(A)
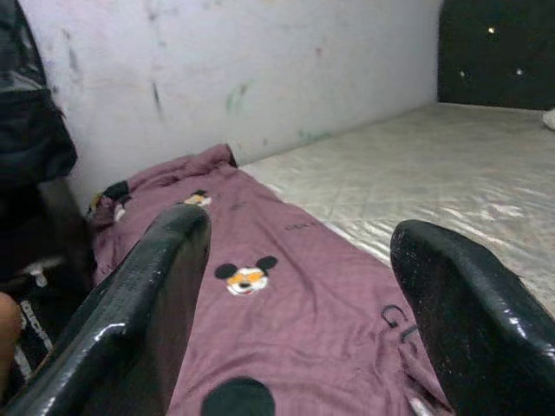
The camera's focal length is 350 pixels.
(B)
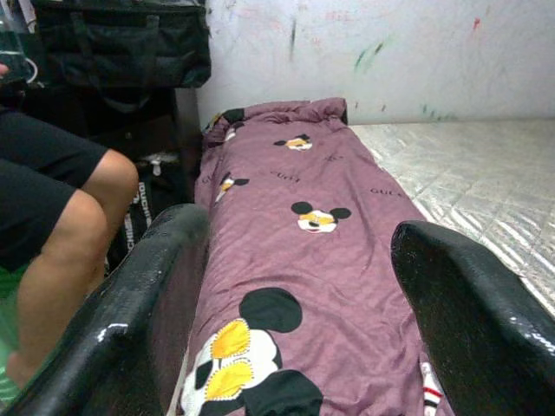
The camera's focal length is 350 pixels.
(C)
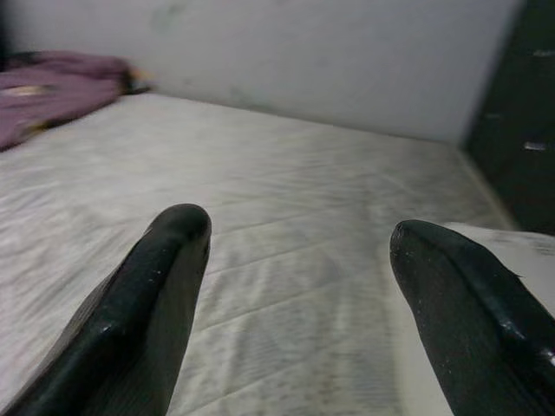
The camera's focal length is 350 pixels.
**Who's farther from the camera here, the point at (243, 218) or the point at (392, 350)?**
point at (243, 218)

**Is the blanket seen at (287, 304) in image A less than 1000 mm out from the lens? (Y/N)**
Y.

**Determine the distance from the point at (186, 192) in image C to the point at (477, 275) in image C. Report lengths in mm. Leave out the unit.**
754

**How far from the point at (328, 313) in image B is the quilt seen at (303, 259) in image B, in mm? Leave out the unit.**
138

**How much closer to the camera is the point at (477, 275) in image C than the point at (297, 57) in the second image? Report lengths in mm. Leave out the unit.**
1308

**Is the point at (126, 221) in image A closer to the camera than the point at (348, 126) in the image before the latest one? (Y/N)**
Y.

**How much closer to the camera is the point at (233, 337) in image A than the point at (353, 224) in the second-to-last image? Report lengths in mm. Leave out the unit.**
169

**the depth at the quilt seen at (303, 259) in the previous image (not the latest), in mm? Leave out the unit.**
665

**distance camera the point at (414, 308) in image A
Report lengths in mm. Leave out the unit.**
94

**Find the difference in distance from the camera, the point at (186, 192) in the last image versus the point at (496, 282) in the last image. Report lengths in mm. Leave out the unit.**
715

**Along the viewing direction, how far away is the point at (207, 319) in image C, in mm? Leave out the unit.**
497

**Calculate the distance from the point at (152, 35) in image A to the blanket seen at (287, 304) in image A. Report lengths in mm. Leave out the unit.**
1068

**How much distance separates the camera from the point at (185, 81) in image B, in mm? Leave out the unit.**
1023

